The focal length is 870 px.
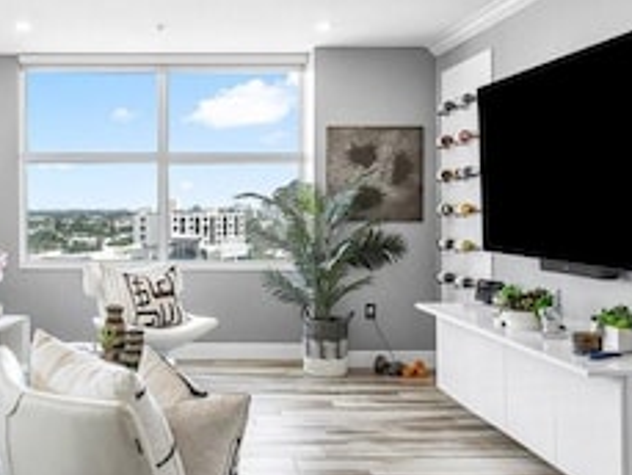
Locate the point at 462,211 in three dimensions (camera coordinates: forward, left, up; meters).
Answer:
(6.38, -0.97, 0.18)

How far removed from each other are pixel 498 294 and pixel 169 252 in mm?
2983

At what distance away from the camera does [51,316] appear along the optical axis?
275 inches

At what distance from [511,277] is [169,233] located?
290 cm

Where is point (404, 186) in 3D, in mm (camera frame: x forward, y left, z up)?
(7140, -651, 403)

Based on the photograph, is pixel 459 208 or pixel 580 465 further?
pixel 459 208

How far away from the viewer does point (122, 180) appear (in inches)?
284

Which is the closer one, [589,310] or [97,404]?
[97,404]

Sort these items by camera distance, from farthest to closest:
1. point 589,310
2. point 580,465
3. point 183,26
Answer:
1. point 183,26
2. point 589,310
3. point 580,465

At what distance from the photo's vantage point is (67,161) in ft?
23.3

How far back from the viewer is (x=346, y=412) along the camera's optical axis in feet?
17.8

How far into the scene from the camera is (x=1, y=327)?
17.1ft

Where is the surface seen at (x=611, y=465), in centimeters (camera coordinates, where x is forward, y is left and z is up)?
(355, -107, -85)

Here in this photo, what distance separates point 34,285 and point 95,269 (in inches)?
47.2

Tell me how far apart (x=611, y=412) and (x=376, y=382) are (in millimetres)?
3022

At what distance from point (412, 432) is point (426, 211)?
2.51m

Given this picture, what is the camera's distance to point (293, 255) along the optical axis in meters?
6.73

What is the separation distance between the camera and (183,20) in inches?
229

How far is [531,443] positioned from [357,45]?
12.3 ft

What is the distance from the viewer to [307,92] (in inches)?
288

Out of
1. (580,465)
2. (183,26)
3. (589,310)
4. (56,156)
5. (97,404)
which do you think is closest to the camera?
(97,404)

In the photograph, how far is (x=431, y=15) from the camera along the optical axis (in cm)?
602

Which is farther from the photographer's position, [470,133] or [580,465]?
[470,133]
